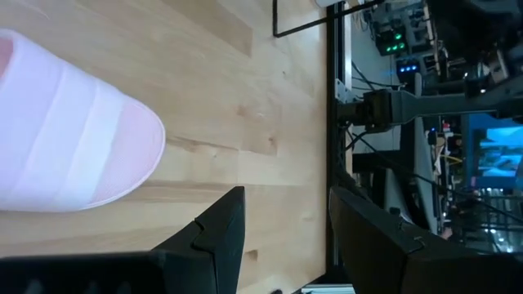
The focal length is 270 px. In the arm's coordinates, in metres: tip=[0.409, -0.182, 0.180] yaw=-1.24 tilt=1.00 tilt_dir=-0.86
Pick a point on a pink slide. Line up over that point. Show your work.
Pink slide: pixel (82, 135)
Spot straight below the gripper: (111, 171)
Offset right in the image ≈ -0.023 m
Offset up in the image ≈ 0.027 m
Image right, in the arm's axes = (cos(yaw), sin(yaw)) = (cos(-1.24), sin(-1.24)) = (0.325, -0.946)
Image up, in the arm's axes = (-sin(yaw), cos(yaw)) = (0.946, 0.325)
Move = offset right · image right + offset up · image up = -0.023 · (0.325, -0.946) + 0.027 · (0.946, 0.325) = (0.018, 0.031) m
New position = tip + move = (0.409, -0.182) + (0.018, 0.031) = (0.427, -0.151) m
Distance to move = √(0.018² + 0.031²) = 0.036 m
Lined up to begin with (within 0.02 m)? 0.036 ≥ 0.02, so no
